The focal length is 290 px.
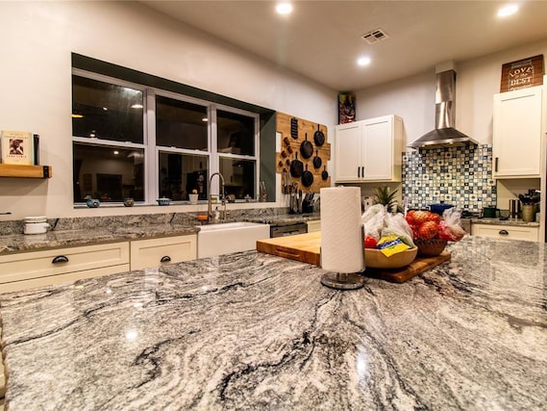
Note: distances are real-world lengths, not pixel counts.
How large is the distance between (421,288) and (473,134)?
3.61 metres

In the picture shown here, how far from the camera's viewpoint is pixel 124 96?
9.17 ft

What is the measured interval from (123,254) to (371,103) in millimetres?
4092

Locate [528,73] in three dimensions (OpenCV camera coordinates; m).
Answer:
(2.82, -1.46, 3.20)

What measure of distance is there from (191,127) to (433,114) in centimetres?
316

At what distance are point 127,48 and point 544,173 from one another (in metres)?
3.90

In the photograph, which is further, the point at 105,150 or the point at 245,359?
the point at 105,150

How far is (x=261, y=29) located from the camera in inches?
116

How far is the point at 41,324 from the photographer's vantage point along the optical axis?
0.62 m

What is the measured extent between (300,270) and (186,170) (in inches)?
98.1

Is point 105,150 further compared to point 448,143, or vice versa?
point 448,143

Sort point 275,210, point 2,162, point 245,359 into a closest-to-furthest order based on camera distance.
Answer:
point 245,359 < point 2,162 < point 275,210

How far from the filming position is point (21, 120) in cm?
203

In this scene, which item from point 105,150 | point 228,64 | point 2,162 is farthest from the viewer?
point 228,64

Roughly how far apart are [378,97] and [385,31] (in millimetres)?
1609

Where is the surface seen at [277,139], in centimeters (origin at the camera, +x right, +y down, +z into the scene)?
(5, -86, 380)

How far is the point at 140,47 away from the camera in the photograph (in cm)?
258

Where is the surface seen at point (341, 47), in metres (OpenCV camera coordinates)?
(0.77, -1.77, 3.29)

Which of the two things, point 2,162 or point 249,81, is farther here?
point 249,81

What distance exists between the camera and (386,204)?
137 cm

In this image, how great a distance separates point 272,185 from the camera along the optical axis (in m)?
3.84

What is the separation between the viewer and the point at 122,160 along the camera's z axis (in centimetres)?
278

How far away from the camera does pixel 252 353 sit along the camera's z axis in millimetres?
510
